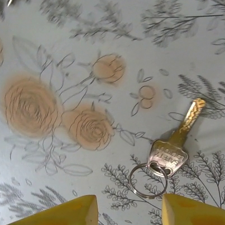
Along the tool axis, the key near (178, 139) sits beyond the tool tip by 4.3 cm.
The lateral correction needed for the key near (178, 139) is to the right.
